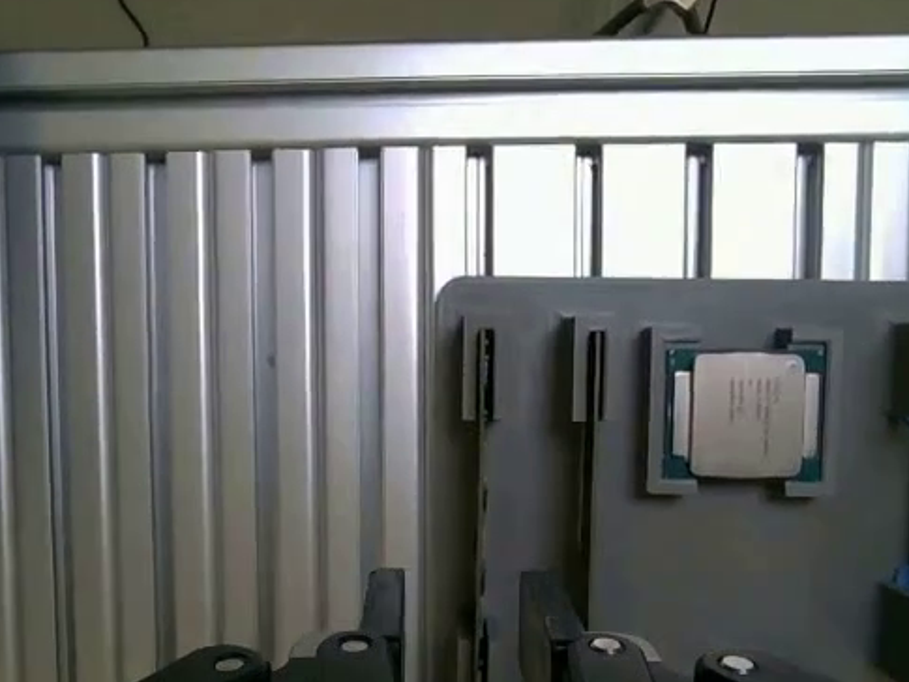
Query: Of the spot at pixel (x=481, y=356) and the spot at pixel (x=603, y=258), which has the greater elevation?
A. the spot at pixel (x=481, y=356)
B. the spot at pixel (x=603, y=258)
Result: A
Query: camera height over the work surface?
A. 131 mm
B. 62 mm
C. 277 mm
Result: C
